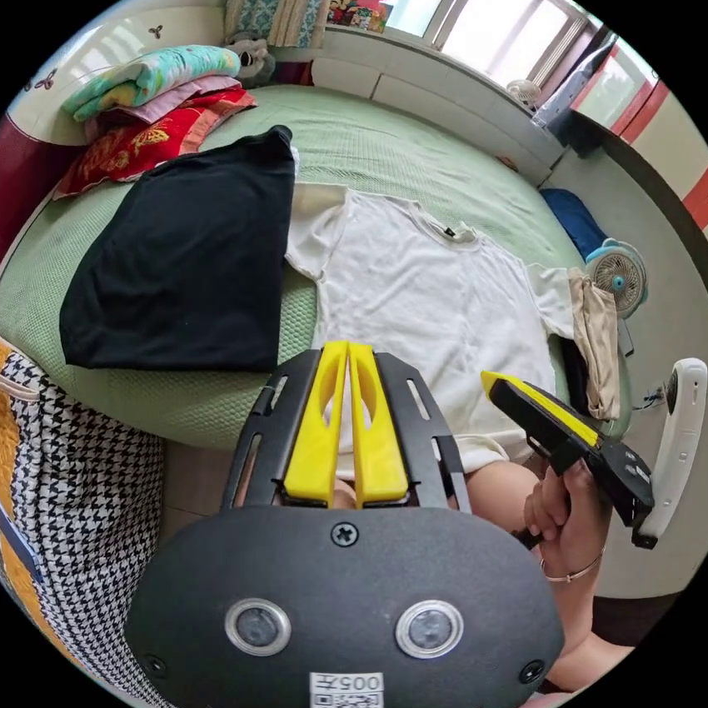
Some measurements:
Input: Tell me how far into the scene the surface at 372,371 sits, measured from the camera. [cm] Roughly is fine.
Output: 10 centimetres
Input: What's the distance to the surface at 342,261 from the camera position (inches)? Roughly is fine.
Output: 13 inches
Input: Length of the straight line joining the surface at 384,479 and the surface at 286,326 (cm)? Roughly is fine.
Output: 25 centimetres
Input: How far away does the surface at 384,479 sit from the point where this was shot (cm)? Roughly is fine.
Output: 6 centimetres
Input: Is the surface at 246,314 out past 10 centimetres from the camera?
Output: Yes
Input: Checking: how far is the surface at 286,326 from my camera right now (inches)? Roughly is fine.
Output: 11 inches
